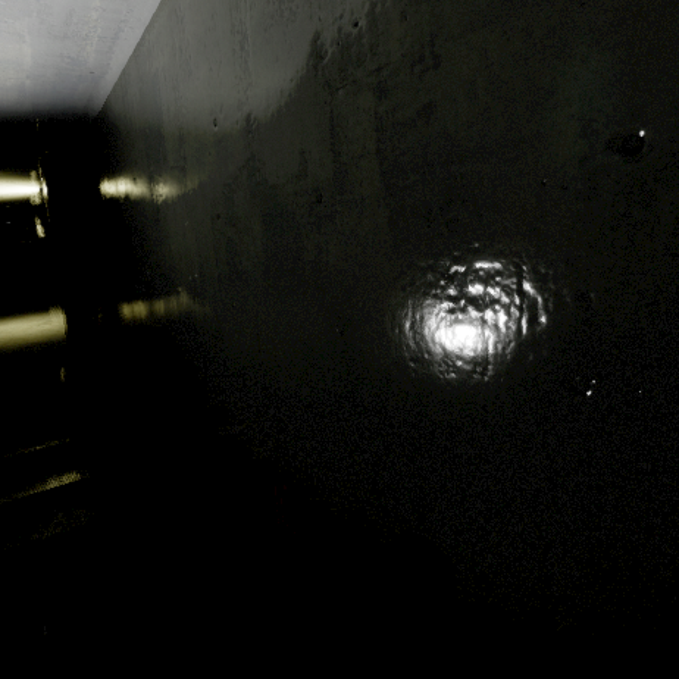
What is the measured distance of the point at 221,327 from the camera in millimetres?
2809

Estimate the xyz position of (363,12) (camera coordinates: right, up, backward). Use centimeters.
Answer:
(7, 98, -133)

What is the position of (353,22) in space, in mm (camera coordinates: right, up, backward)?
(41, 981, -1375)

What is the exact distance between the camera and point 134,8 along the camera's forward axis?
281 cm

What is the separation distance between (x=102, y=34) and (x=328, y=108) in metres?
2.73

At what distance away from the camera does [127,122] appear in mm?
3941

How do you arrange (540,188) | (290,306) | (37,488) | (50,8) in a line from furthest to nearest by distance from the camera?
(37,488), (50,8), (290,306), (540,188)

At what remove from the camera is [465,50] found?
109cm

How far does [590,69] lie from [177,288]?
10.2 ft

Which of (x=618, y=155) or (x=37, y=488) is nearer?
(x=618, y=155)

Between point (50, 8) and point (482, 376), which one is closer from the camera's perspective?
point (482, 376)

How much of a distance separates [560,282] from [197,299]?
8.24 feet

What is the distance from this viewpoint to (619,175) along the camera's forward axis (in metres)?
0.90

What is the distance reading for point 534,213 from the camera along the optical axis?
105cm

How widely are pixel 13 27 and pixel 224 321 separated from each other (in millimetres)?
2560

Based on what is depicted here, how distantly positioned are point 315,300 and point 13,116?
530cm

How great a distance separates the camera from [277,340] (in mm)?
2210

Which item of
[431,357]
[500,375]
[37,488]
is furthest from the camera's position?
[37,488]

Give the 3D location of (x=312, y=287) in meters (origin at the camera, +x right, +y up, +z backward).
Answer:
(-0.12, 0.22, -1.86)

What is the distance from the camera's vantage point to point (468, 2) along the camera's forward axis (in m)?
1.06

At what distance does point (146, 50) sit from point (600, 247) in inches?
137

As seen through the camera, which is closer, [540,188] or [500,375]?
[540,188]

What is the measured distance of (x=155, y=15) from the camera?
2846 mm
